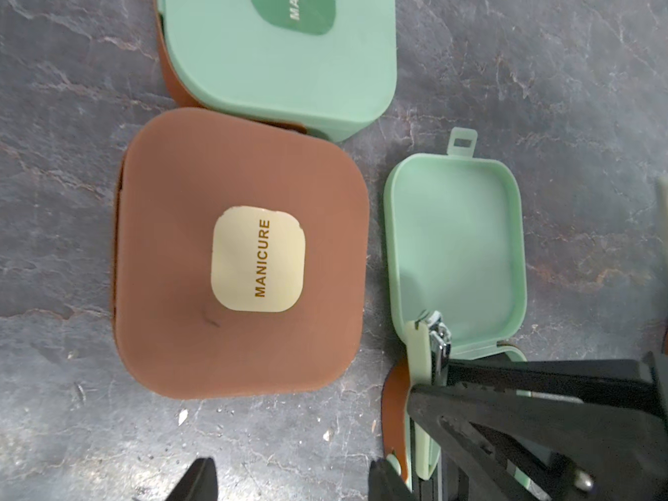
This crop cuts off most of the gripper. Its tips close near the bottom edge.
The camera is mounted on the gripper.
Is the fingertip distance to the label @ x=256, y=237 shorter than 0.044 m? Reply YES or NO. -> NO
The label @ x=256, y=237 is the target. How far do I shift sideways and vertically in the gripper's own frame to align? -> left: 0.013 m, up: 0.044 m
